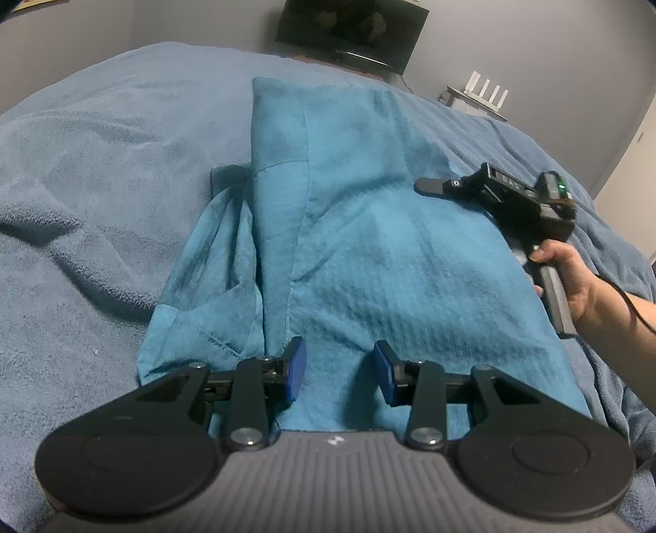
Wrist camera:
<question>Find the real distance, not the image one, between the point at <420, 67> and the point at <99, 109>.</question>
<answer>About 2.02 m</answer>
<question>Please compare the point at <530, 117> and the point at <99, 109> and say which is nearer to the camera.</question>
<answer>The point at <99, 109></answer>
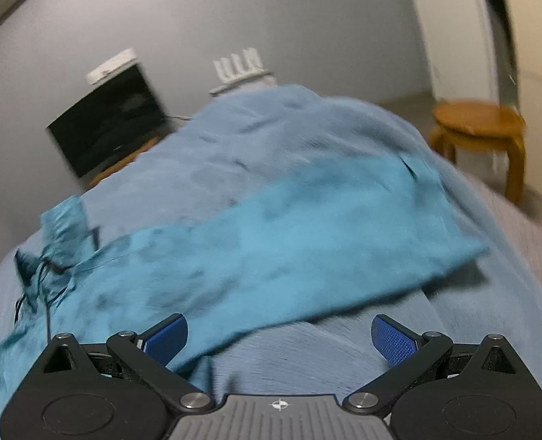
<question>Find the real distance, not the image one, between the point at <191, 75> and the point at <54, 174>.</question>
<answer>About 1.42 m</answer>
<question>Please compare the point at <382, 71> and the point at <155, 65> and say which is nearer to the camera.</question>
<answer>The point at <155, 65></answer>
